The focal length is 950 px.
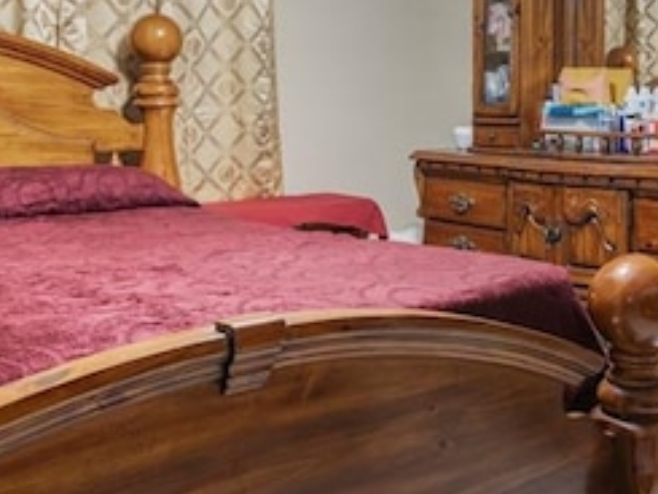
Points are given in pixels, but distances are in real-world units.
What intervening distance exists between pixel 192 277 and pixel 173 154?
1838 millimetres

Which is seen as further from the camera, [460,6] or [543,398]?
[460,6]

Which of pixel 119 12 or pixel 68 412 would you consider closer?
pixel 68 412

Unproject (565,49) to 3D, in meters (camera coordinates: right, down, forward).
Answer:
(0.93, -0.78, 3.62)

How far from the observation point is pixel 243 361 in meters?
1.29

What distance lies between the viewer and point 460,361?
1.57m

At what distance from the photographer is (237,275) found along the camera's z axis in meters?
1.83

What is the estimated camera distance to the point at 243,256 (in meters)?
2.05

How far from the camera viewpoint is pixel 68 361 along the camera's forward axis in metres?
1.25

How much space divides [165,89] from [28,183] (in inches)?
32.3

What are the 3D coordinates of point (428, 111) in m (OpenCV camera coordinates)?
(0.47, -0.64, 4.43)

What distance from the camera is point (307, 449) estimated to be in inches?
55.9

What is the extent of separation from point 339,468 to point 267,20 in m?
2.69

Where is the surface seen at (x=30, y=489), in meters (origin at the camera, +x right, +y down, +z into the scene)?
(-0.33, 0.27, 1.17)

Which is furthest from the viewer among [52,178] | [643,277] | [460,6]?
[460,6]

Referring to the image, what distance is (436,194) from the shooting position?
3.69 m

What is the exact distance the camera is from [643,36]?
11.1ft

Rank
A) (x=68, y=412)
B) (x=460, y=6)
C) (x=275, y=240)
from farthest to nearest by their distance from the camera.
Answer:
(x=460, y=6), (x=275, y=240), (x=68, y=412)

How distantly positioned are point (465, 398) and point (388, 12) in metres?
3.03

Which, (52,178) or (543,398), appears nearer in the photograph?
(543,398)

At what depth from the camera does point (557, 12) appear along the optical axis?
11.8 ft

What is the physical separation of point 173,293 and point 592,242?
1.85 meters

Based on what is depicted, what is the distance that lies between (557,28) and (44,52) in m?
1.88
